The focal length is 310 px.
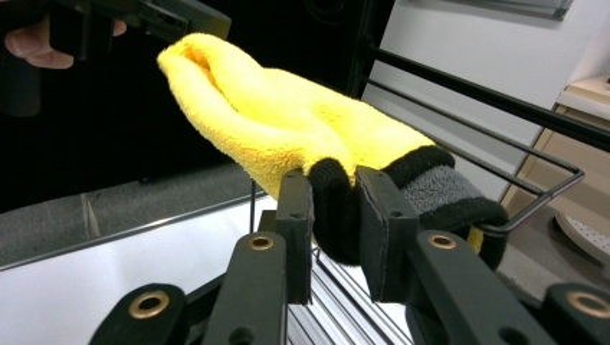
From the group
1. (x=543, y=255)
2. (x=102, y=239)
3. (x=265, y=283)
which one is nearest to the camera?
(x=265, y=283)

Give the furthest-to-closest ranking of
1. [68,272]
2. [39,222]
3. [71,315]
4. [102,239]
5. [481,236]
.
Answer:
[39,222] → [102,239] → [68,272] → [71,315] → [481,236]

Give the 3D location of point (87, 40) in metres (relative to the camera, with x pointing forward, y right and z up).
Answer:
(0.164, -0.115, 0.069)

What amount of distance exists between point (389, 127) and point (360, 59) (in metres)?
1.357

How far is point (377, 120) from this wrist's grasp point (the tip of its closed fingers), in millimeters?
34

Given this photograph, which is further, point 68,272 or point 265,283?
point 68,272

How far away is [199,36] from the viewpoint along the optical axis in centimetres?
16.1

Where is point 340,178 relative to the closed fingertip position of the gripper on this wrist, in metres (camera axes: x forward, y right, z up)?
(-0.015, 0.002, 0.004)

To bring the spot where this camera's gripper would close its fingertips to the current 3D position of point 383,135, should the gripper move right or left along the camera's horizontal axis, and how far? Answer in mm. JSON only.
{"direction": "right", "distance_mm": 20}

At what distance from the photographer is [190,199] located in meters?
1.408

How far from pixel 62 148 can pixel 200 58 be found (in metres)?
1.241

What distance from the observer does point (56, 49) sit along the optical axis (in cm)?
16.6

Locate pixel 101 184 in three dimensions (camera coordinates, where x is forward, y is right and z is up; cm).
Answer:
(126.2, -82.5, -5.1)

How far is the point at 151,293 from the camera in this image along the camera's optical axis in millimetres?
55

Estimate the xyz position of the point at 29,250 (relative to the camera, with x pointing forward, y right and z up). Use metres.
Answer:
(1.086, -0.962, -0.276)

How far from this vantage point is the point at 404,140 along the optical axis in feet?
0.358

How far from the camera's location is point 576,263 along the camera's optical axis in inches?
54.79

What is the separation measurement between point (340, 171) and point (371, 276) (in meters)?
0.033

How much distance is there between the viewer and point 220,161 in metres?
1.597

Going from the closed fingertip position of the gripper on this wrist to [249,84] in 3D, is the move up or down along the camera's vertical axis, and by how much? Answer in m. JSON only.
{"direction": "up", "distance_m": 0.045}

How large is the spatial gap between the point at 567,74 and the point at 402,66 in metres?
0.517

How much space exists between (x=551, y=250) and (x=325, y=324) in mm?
1572

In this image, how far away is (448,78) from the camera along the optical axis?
1009 millimetres

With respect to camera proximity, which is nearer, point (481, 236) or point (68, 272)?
point (481, 236)

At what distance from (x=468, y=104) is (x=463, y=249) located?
4.646 ft

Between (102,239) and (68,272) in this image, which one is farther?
(102,239)

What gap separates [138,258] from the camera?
0.408m
